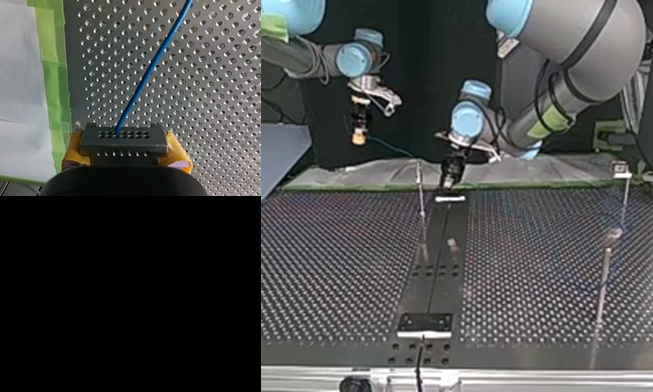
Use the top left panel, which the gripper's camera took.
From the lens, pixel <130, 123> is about 17 in away.
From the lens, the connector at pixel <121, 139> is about 5 in away.
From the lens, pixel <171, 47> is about 14 in away.
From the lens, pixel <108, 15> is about 13 in away.
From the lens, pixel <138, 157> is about 5 in away.
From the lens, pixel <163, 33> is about 13 in away.
